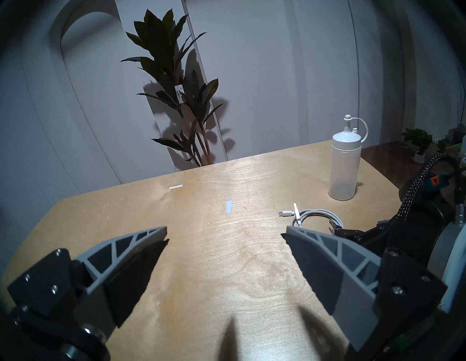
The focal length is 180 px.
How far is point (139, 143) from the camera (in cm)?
175.6
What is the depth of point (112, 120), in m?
1.62
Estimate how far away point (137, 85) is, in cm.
147.8
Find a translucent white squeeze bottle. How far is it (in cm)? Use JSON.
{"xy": [344, 168], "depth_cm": 29.8}
